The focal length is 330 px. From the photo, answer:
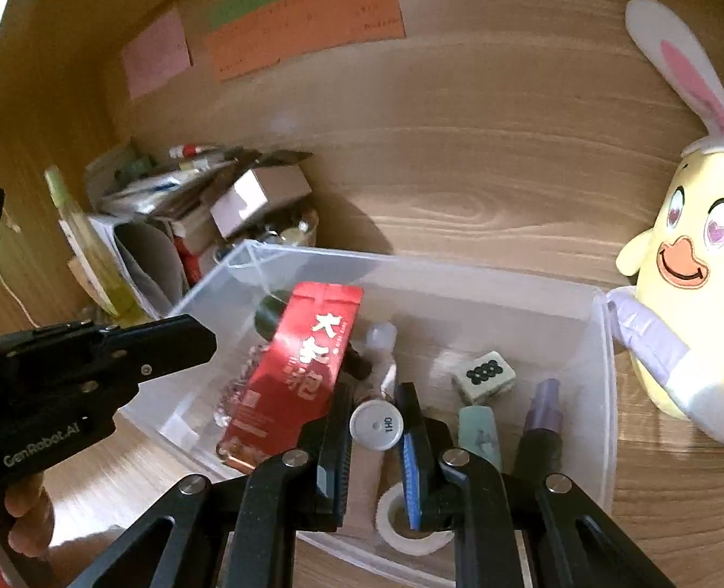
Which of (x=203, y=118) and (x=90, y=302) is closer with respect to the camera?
(x=203, y=118)

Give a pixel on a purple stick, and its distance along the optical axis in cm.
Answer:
(540,418), 15.7 cm

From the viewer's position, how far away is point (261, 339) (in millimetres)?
261

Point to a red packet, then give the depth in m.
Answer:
[300, 369], 0.194 m

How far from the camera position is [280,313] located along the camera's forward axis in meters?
0.23

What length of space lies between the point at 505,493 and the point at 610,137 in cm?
25.3

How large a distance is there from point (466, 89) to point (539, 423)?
23.3cm

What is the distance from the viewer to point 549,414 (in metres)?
0.16

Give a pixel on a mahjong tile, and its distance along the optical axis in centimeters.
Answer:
(484, 372), 19.1 centimeters

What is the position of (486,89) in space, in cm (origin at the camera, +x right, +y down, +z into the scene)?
(9.2, -15.4, 20.4)

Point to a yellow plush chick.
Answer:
(711, 299)

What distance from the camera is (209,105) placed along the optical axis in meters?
0.31

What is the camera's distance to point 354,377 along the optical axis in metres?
0.21

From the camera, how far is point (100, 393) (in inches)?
3.32

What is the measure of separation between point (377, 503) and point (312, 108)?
31.1cm

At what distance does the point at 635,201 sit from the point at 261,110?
0.35m

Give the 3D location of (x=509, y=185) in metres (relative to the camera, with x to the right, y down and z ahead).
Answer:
(0.120, -0.091, 0.245)

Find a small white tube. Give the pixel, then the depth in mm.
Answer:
[376, 425], 91 mm

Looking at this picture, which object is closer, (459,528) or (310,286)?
(459,528)

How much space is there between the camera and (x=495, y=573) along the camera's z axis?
39mm

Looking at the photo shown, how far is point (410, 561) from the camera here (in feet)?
0.42

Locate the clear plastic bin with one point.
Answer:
(605, 385)
